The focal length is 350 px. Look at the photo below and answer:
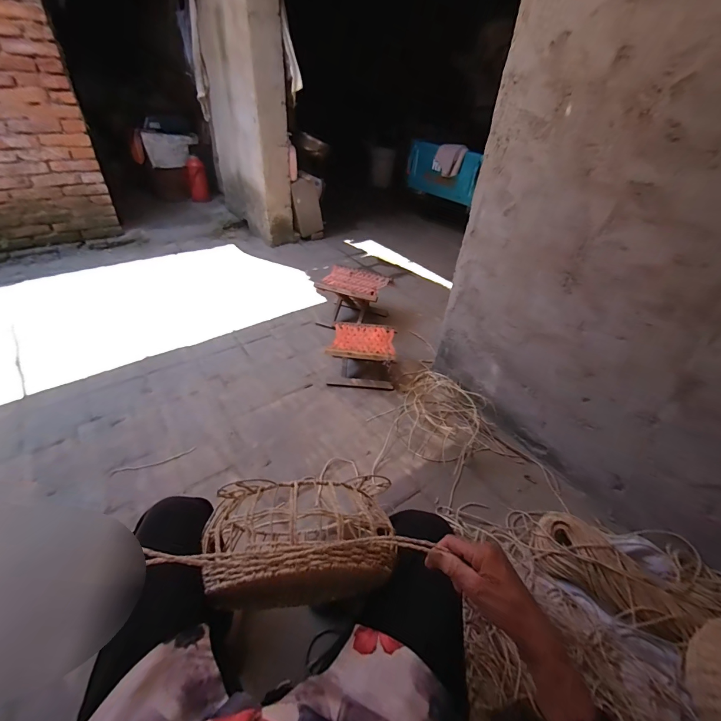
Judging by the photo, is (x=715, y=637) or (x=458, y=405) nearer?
(x=715, y=637)

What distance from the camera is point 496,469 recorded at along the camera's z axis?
1268 mm

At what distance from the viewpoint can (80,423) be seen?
1.291 m

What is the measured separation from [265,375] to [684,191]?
4.655ft

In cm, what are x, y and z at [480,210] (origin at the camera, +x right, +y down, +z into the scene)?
(39.1, -48.6, 115.0)

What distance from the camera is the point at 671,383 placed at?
89.8cm

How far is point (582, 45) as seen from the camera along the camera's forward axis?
79.2 centimetres

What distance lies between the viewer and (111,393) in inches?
55.98

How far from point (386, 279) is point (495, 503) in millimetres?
1194

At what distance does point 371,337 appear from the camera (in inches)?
59.76

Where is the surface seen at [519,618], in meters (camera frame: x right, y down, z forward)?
(0.161, 0.262, 0.359)

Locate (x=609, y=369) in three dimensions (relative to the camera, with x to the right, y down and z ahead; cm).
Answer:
(70.7, 2.4, 100.7)

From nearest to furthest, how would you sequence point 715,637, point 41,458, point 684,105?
1. point 684,105
2. point 715,637
3. point 41,458

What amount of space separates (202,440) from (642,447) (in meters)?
1.389

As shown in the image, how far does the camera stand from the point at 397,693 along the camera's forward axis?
0.403 metres

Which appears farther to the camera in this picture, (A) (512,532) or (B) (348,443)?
(B) (348,443)

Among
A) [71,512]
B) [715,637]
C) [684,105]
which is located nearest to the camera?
[684,105]

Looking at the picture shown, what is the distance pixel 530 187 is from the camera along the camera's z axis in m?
0.984

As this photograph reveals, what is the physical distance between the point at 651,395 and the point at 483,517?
57.9 cm

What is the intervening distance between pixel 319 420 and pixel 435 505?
51.1 centimetres

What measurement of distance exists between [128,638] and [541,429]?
4.108 feet

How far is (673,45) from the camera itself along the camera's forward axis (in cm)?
68.3

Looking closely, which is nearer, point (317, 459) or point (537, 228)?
point (537, 228)
